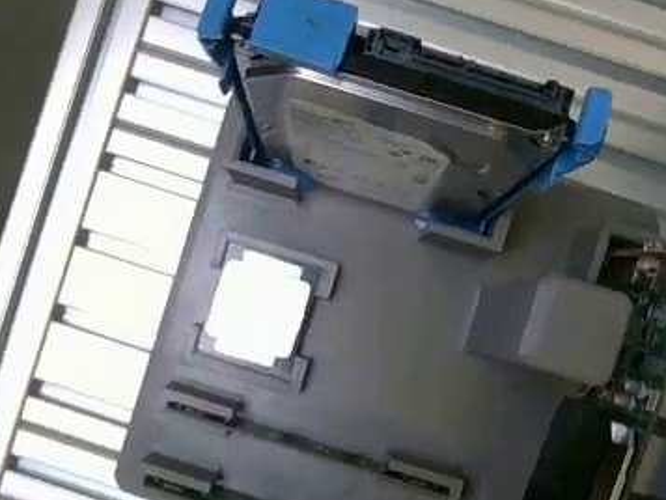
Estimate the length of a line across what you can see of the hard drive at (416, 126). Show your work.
Physical size ≈ 9.6 cm
Endpoints: (244, 73), (543, 166)
Apparent size = √((543 − 244)² + (166 − 73)²) = 313 px
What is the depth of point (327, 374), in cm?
35.6
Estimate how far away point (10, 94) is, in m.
1.234
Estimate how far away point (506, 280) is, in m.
0.354
